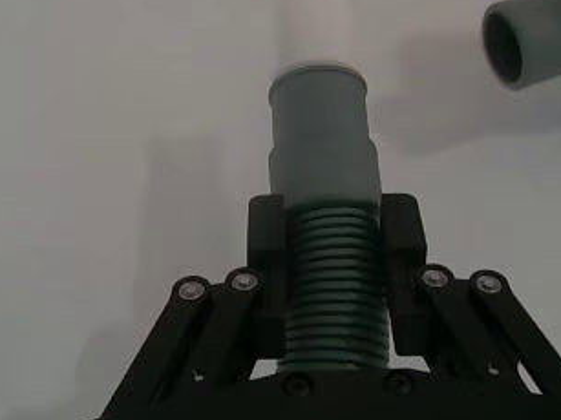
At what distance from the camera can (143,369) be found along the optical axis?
122mm

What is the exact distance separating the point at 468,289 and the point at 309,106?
0.057 m

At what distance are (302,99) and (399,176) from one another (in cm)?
4.8

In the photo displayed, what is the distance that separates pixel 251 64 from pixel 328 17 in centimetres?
5.3

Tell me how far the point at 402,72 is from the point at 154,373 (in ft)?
0.448

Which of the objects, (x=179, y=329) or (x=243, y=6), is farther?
(x=243, y=6)

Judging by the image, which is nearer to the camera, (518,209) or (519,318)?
(519,318)

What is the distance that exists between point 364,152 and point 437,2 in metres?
0.100

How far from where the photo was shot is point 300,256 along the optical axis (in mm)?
149

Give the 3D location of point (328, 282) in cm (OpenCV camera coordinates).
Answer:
(1.0, 1.4, 14.6)

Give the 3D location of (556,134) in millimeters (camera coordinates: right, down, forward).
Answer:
(85, -23, 217)

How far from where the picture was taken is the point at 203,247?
20.5 centimetres

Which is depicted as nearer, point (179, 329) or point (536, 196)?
point (179, 329)

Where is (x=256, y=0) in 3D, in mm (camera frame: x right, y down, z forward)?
(-8, -71, 240)

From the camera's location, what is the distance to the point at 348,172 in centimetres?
16.0

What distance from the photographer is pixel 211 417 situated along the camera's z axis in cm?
10.1

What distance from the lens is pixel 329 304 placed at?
0.144m

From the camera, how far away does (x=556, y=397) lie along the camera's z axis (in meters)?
0.102

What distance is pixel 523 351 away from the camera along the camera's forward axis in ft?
0.395

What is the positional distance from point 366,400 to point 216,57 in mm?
153

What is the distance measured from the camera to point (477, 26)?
0.236 m
